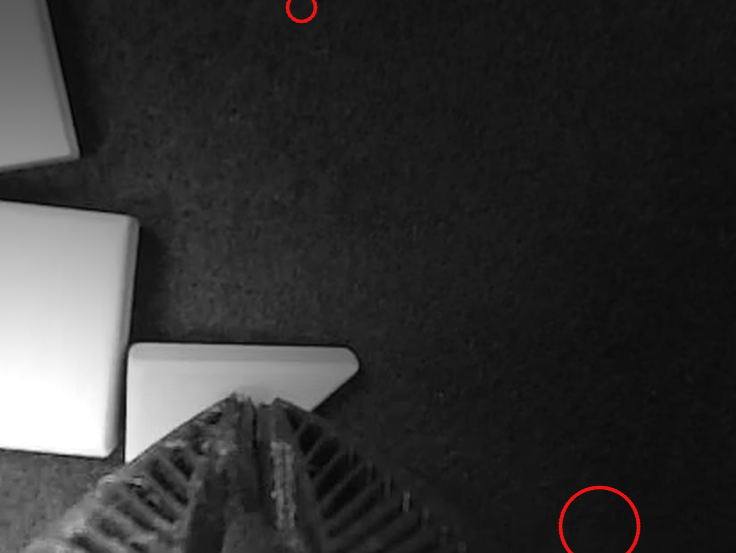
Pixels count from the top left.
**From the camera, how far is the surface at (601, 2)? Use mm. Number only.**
132

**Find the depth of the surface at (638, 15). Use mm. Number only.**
133

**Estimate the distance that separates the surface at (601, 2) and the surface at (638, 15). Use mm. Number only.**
6

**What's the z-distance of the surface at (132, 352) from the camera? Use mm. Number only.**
121

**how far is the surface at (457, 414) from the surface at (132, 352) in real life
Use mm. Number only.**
53

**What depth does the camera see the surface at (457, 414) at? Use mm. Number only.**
133

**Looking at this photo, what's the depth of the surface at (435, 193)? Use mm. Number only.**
131

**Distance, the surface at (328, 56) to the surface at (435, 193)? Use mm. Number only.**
27

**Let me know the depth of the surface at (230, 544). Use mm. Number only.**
131

